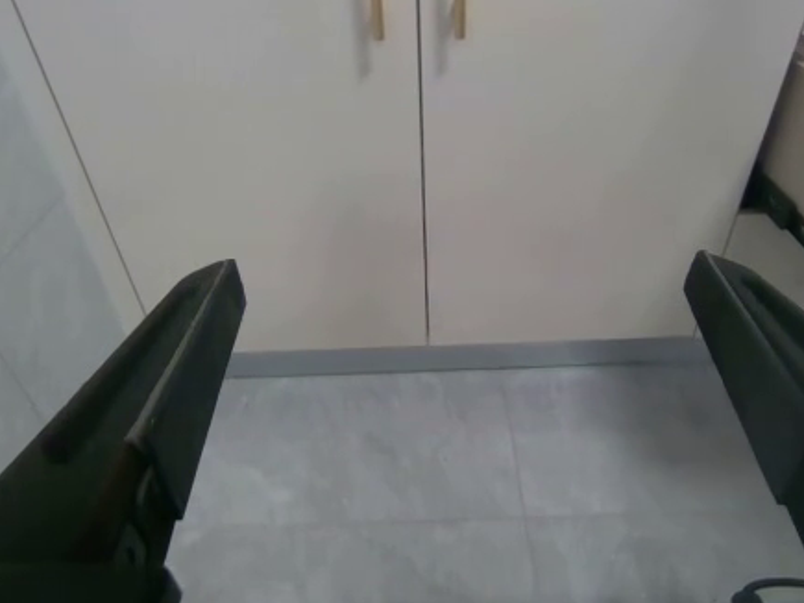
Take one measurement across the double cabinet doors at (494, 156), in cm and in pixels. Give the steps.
Physical size ≈ 74.9 cm
Edge pixels: (82, 156), (753, 156)
Size in pixels = 753 - 82 = 671 px
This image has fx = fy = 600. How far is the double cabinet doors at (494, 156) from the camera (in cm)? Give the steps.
Distance from the camera = focal length · physical size / size in pixels = 600 · 74.9 / 671 = 67.0 cm
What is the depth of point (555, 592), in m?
0.696
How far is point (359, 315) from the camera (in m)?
0.819
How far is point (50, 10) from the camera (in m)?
0.557
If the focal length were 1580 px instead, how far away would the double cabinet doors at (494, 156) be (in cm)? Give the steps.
Distance from the camera = focal length · physical size / size in pixels = 1580 · 74.9 / 671 = 176.4 cm
